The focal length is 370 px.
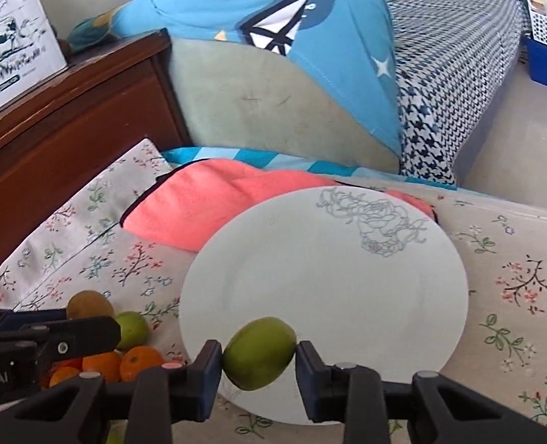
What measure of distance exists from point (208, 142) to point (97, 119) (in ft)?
0.574

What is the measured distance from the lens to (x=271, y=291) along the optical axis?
27.5 cm

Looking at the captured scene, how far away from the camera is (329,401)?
0.092 meters

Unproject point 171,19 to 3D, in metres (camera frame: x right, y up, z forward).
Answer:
(-0.131, 0.274, 0.439)

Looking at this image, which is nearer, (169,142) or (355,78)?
(355,78)

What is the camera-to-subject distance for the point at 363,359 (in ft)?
0.715

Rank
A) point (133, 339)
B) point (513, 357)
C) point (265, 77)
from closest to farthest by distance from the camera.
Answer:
point (513, 357) < point (133, 339) < point (265, 77)

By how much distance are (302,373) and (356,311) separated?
0.144 metres

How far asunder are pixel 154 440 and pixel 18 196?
425mm

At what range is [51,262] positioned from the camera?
0.382 meters

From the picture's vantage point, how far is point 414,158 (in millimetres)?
476

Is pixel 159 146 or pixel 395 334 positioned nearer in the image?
pixel 395 334

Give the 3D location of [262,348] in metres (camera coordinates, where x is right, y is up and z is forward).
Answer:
(-0.004, -0.046, 0.133)

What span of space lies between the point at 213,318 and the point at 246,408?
7.7 centimetres

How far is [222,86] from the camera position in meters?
0.469

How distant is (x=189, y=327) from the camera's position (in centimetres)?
25.2

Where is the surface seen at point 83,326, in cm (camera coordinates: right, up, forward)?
(-8.1, -4.3, 14.2)

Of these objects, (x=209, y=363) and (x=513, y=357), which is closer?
(x=209, y=363)

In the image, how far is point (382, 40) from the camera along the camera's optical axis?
33.2 centimetres

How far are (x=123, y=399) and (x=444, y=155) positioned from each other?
50.1 cm

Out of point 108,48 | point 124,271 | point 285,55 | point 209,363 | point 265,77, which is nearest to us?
point 209,363

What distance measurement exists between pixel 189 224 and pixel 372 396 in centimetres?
29.0

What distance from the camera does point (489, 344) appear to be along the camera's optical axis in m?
0.210
